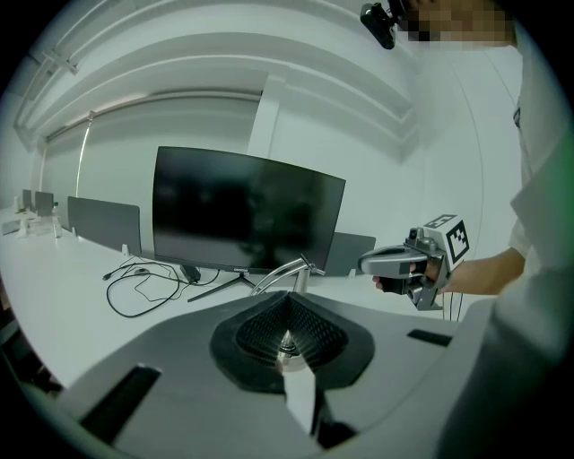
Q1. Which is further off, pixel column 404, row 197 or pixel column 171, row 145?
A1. Pixel column 404, row 197

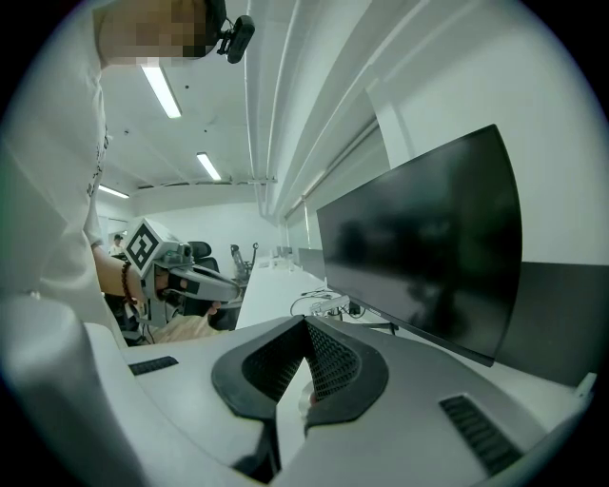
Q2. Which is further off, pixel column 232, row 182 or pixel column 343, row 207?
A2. Pixel column 232, row 182

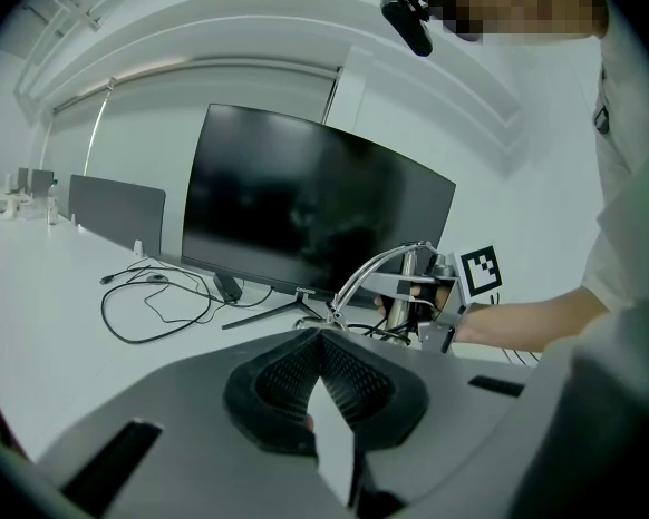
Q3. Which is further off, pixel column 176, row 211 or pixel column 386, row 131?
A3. Pixel column 176, row 211

